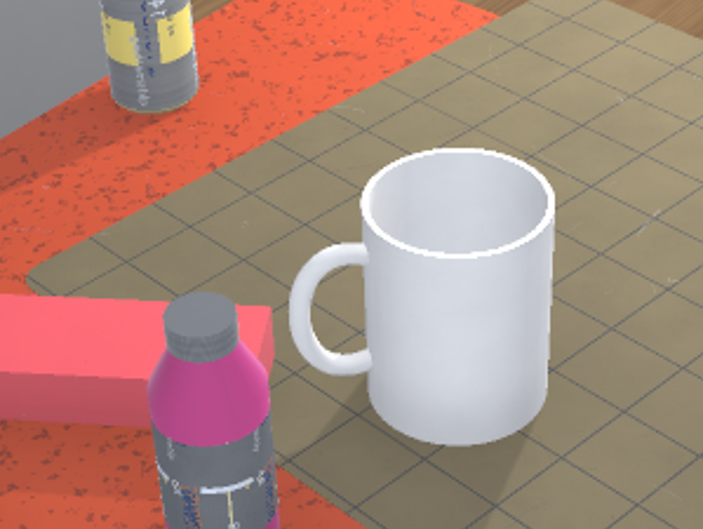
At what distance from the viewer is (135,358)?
85.1 centimetres

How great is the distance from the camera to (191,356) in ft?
2.37

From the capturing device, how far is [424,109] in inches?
42.35

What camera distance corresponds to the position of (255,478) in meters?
0.76
